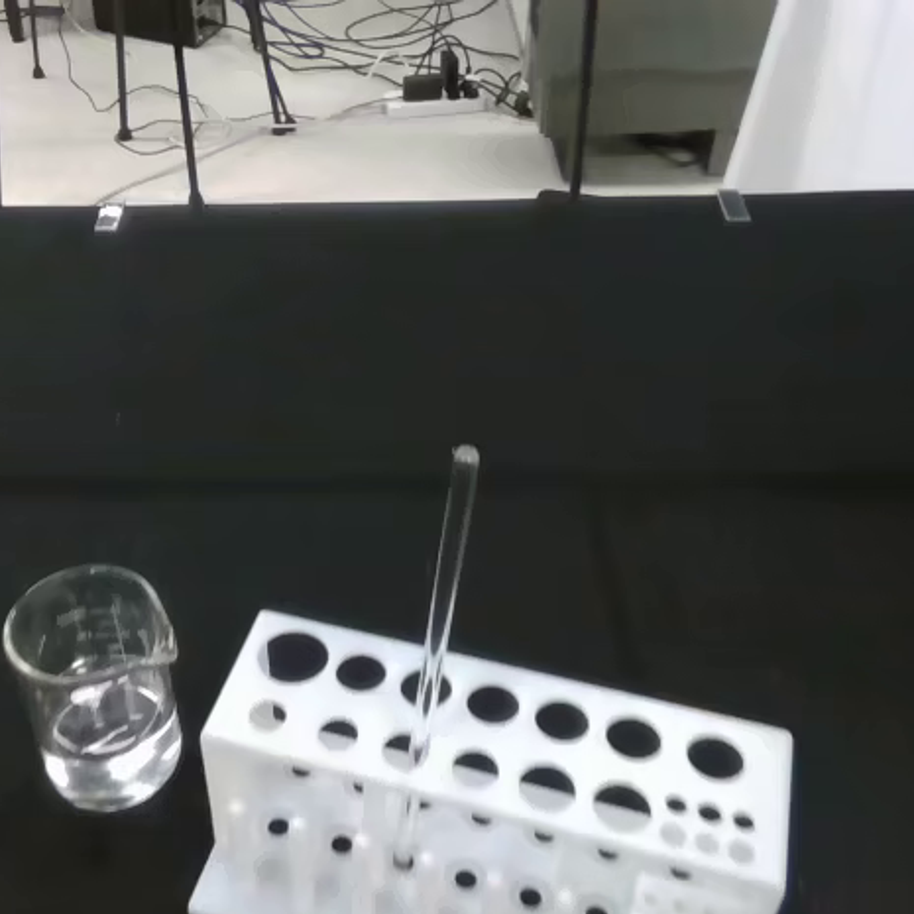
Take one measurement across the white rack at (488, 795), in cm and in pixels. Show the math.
Physical span ≈ 22.6 cm
Edges: (203, 760), (782, 889)
Span in pixels = √((782 − 203)² + (889 − 760)²) = 593 px
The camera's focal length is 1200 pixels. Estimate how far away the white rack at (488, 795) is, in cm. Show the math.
Depth = focal length × physical span ÷ span in pixels = 1200 × 22.6 ÷ 593 = 45.7 cm
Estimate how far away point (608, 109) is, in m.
2.39
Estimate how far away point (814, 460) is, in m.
0.73
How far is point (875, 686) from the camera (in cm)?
60.9
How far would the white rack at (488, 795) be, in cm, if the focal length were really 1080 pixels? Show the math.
Depth = focal length × physical span ÷ span in pixels = 1080 × 22.6 ÷ 593 = 41.2 cm
